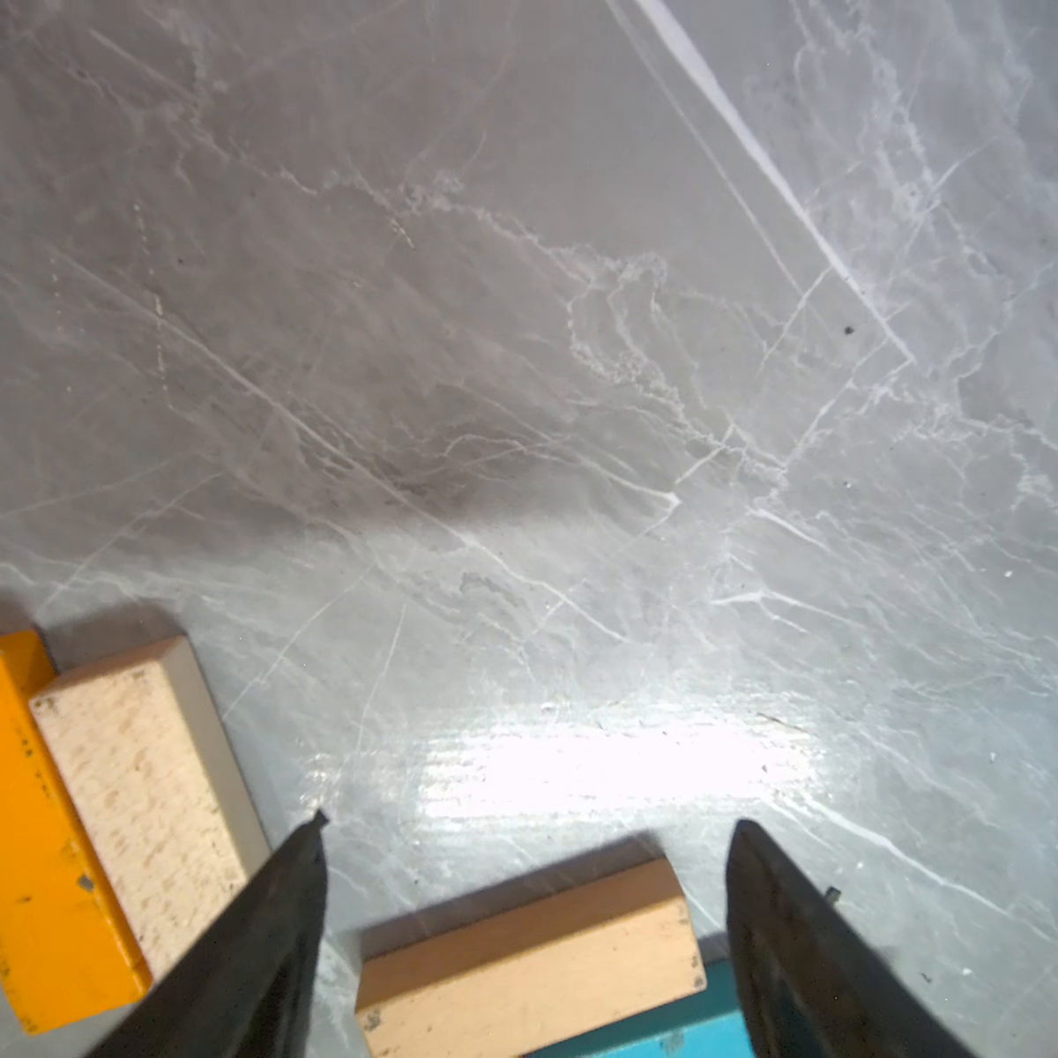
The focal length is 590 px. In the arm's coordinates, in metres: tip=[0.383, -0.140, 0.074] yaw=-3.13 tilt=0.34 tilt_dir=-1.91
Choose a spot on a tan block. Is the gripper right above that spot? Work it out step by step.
Tan block: pixel (527, 951)
Where the gripper would land: (504, 691)
Offset right in the picture ≈ 0.004 m
Offset up in the picture ≈ -0.060 m
Picture right, in the arm's axes = (cos(yaw), sin(yaw)) = (cos(-3.13), sin(-3.13)) = (-1.000, -0.012)
Picture up, in the arm's axes = (-sin(yaw), cos(yaw)) = (0.012, -1.000)
Move = offset right × picture right + offset up × picture up = 0.004 × (-1.000, -0.012) + (-0.060) × (0.012, -1.000) = (-0.005, 0.060) m
Goal = tip + move = (0.383, -0.140) + (-0.005, 0.060) = (0.378, -0.080) m
Length of the move = √((-0.005)² + 0.060²) = 0.060 m
Lined up (within 0.02 m)? 0.060 ≥ 0.02, so no
